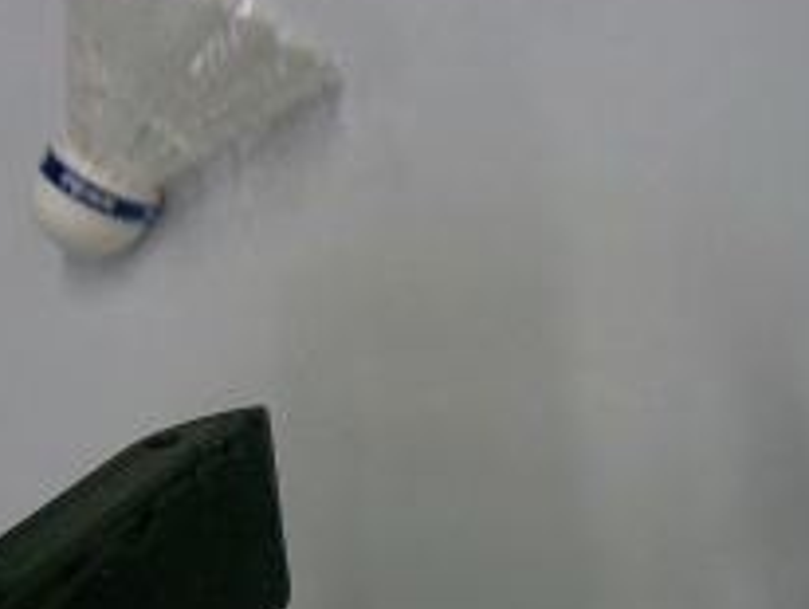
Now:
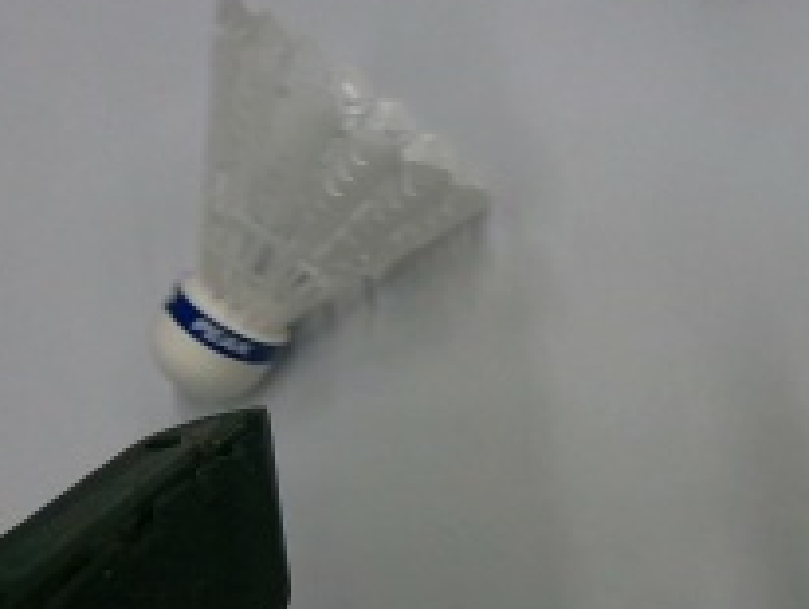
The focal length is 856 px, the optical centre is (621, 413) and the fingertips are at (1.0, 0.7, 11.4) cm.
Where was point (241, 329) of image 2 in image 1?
[107, 184]
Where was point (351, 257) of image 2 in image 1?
[221, 130]
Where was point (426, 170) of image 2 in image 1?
[294, 53]
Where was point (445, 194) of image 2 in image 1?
[309, 73]
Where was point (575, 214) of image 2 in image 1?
[419, 90]
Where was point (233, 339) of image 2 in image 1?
[98, 193]
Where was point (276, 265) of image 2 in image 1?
[152, 136]
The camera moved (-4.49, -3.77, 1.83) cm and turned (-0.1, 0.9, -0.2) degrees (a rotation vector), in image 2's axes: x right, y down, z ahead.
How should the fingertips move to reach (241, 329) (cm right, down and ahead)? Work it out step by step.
Same point in image 1: (107, 184)
Lens distortion: small
Without the rotation = (107, 184) rotated by (0.1, -0.9, 0.2) degrees = (89, 178)
Disparity in x = 89 - 241 = -152 px
Pixels from centre = 89 - 621 = -532 px
Depth = (focal length · move right - pixels from centre · move ahead) / disparity = (856 · (-4.49) - (-532) · 1.83) / (-152) = (-3843.44 - (-973.56)) / (-152) = -2869.88 / (-152) = 18.9 cm
Right of the camera = (x - centre x) · depth / focal length = (241 - 621) · 18.9 / 856 = -8.4 cm
Down from the camera = (y - centre y) · depth / focal length = (329 - 413) · 18.9 / 856 = -1.9 cm
Offset = (right, down, depth) - fingertips = (-8.4, -1.9, 18.9) - (1.0, 0.7, 11.4) = (-9.4, -2.6, 7.5) cm
Between the fingers? no
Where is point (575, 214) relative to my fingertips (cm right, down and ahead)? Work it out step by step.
Same point in image 1: (419, 90)
Lens distortion: small
Without the rotation = (419, 90) rotated by (0.1, -0.9, 0.2) degrees = (406, 86)
Disparity in x = 406 - 575 = -169 px
Pixels from centre = 406 - 621 = -215 px
Depth = (focal length · move right - pixels from centre · move ahead) / disparity = (856 · (-4.49) - (-215) · 1.83) / (-169) = (-3843.44 - (-393.45)) / (-169) = -3449.99 / (-169) = 20.4 cm
Right of the camera = (x - centre x) · depth / focal length = (575 - 621) · 20.4 / 856 = -1.1 cm
Down from the camera = (y - centre y) · depth / focal length = (214 - 413) · 20.4 / 856 = -4.7 cm
Offset = (right, down, depth) - fingertips = (-1.1, -4.7, 20.4) - (1.0, 0.7, 11.4) = (-2.1, -5.4, 9.0) cm
Between the fingers? no
